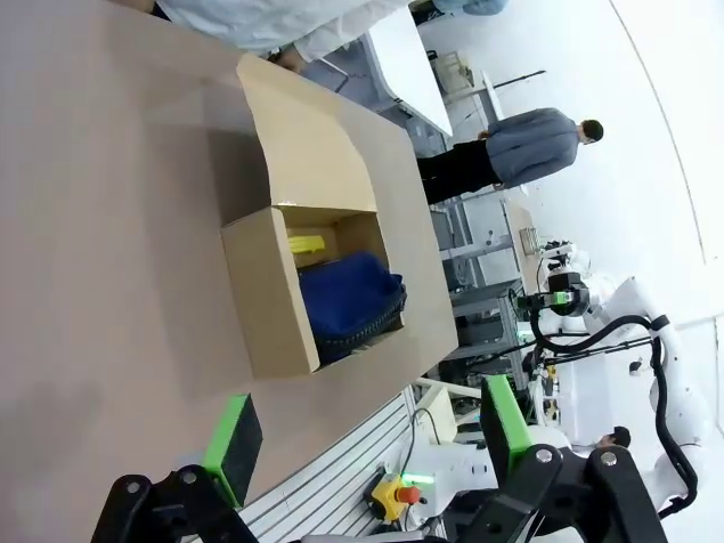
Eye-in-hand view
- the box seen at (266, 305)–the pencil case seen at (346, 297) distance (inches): 4.5
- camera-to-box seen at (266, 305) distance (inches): 17.3
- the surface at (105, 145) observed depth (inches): 13.5
